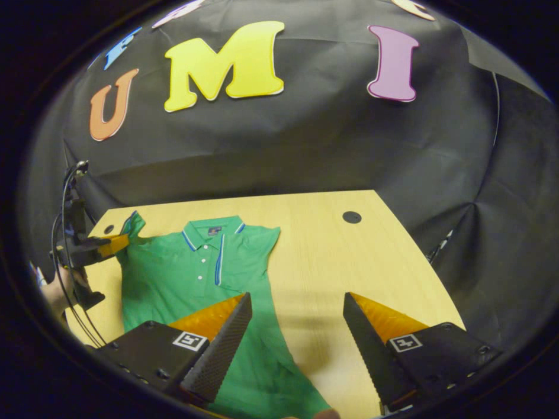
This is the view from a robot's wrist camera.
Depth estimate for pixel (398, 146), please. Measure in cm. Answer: About 48.2 centimetres
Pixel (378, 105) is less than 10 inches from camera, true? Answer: Nope
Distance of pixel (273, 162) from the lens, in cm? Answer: About 54.6 centimetres
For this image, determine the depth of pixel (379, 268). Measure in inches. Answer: About 14.1 inches
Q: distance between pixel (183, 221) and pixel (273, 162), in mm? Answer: About 342 millimetres
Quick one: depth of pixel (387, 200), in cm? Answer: About 62.1 centimetres
